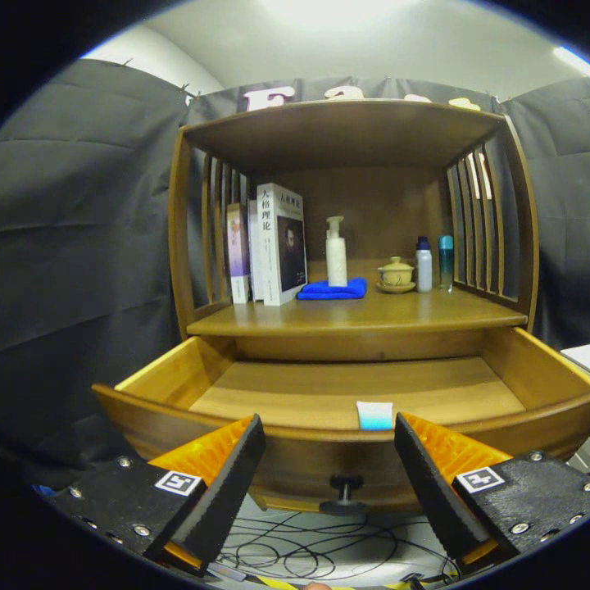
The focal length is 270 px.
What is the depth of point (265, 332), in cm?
35.6
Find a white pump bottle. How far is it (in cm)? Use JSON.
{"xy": [335, 242], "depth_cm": 55.8}
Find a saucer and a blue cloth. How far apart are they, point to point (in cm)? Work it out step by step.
Saucer: at (386, 288), depth ≈ 55.9 cm
Blue cloth: at (316, 289), depth ≈ 55.0 cm
Offset across the image ≈ 14.7 cm
Depth offset = 55.9 − 55.0 = 0.9 cm
Distance = √(offset across the image² + depth offset²) = √(14.7² + 0.9²) = 14.7 cm
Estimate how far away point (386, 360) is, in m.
0.465
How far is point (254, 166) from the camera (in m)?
0.546
